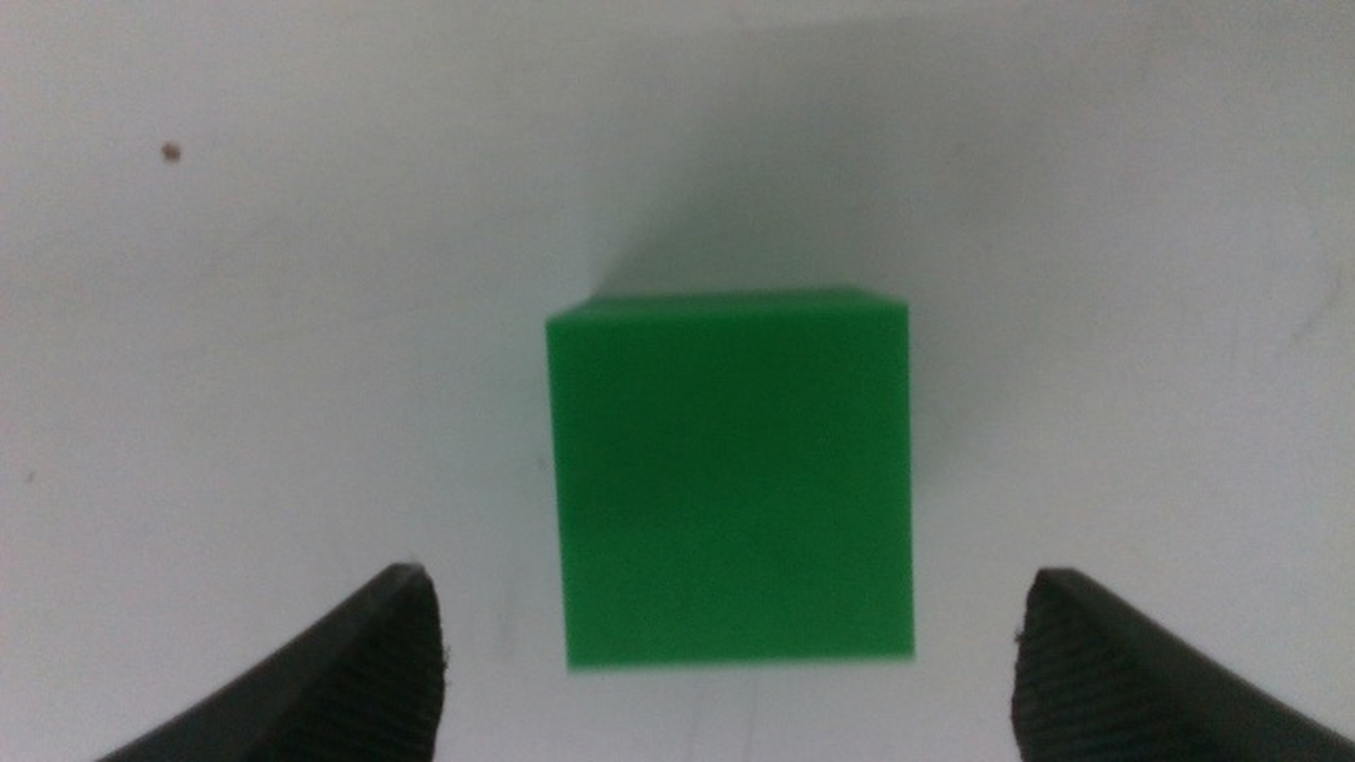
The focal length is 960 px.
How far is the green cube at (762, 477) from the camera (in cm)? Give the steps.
Real span ≈ 5.1 cm
Endpoints: (557, 485), (908, 472)
Span in the image = √((908 − 557)² + (485 − 472)²) = 351 px
Distance from the camera = focal length × real span ÷ span in the image = 960 × 5.1 ÷ 351 = 13.9 cm
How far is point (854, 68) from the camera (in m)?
0.170
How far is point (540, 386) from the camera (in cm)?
17.8
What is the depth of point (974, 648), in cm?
18.8
